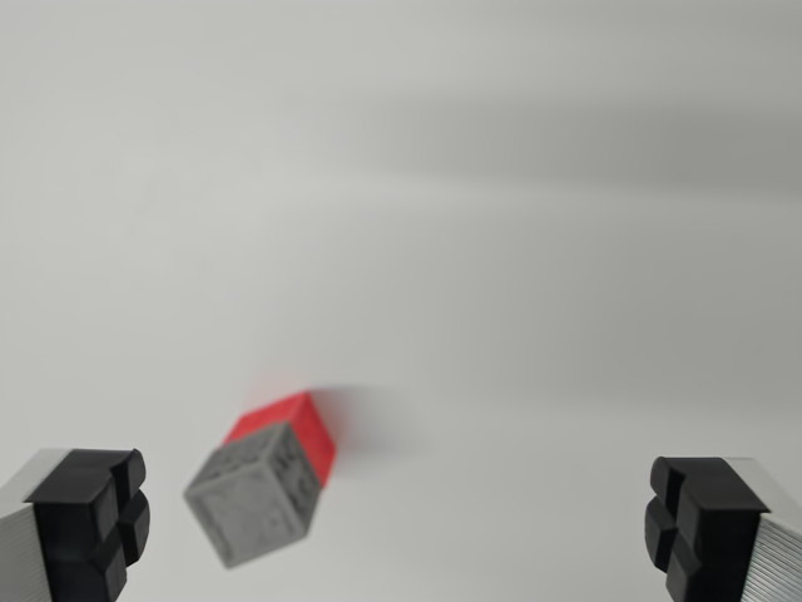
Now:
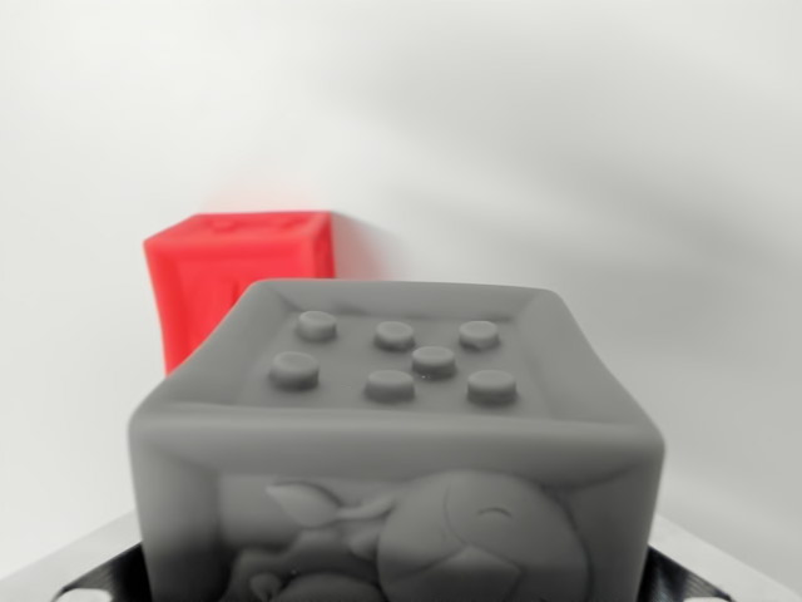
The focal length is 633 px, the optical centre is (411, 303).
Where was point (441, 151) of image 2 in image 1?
[351, 339]
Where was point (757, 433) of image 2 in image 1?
[596, 425]
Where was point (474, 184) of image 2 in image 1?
[375, 349]
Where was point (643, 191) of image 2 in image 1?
[465, 320]
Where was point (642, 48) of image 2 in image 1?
[430, 254]
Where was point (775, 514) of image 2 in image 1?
[633, 468]
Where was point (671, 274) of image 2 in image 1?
[501, 356]
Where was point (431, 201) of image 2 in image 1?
[357, 365]
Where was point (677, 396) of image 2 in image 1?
[539, 420]
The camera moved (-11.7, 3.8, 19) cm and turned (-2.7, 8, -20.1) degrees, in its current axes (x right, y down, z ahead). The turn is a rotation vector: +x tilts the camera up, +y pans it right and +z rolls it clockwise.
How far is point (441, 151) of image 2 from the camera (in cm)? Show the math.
Same point in image 1: (351, 339)
Lens distortion: small
Without the rotation = (351, 339) rotated by (2.7, -8, 20.1) degrees = (258, 271)
Shift in x = 258 − 441 = -183 px
Pixels from centre = 258 − 411 = -153 px
Depth = (focal length × move right − pixels from centre × move ahead) ÷ shift = (633 × (-11.7) − (-153) × 19) ÷ (-183) = (-7406.1 − (-2907)) ÷ (-183) = -4499.1 ÷ (-183) = 24.6 cm
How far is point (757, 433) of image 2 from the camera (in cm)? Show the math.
Same point in image 1: (596, 425)
Lens distortion: small
Without the rotation = (596, 425) rotated by (2.7, -8, 20.1) degrees = (458, 431)
Shift in x = 458 − 757 = -299 px
Pixels from centre = 458 − 411 = 47 px
Depth = (focal length × move right − pixels from centre × move ahead) ÷ shift = (633 × (-11.7) − 47 × 19) ÷ (-299) = (-7406.1 − 893) ÷ (-299) = -8299.1 ÷ (-299) = 27.8 cm
